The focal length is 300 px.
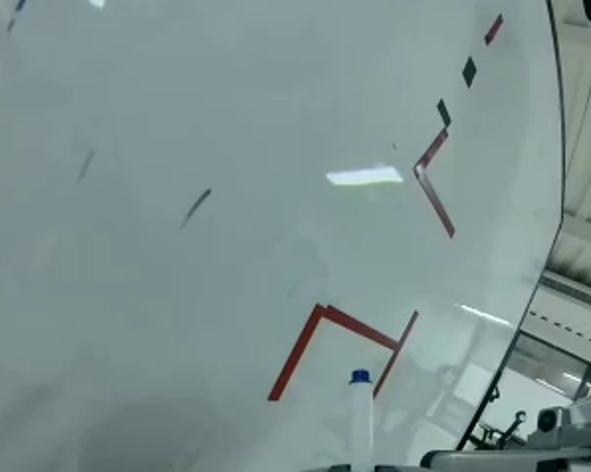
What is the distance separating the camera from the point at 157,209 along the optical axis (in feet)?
0.47

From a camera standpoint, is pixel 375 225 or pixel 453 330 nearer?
pixel 375 225

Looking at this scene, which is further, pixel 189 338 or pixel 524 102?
pixel 524 102

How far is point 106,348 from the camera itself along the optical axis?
135 millimetres

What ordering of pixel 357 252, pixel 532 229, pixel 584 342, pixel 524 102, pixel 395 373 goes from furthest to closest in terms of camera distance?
pixel 584 342
pixel 532 229
pixel 524 102
pixel 395 373
pixel 357 252

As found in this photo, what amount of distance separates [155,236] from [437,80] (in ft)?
0.84

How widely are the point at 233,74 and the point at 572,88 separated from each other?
2.32 metres

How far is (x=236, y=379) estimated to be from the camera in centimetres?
18.2

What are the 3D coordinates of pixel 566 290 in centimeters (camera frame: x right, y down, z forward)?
(338.7, 48.7, 279.3)

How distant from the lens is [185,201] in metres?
0.15

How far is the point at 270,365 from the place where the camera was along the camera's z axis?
0.645 feet

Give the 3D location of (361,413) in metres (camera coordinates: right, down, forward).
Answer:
(0.024, 0.068, 0.099)

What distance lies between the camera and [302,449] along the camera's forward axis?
230 millimetres

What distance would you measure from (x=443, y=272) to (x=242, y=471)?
296 mm

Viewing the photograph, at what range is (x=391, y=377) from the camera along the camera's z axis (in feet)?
0.99

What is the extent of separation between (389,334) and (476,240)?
201mm

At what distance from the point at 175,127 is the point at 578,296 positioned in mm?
4401

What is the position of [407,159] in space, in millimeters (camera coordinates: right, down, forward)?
(90, -67, 244)

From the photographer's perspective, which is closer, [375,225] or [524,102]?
[375,225]

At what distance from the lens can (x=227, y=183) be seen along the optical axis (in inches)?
6.42

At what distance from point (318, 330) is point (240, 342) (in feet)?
0.21

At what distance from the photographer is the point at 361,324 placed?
24.9cm

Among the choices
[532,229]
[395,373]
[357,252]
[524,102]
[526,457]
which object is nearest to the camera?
[526,457]
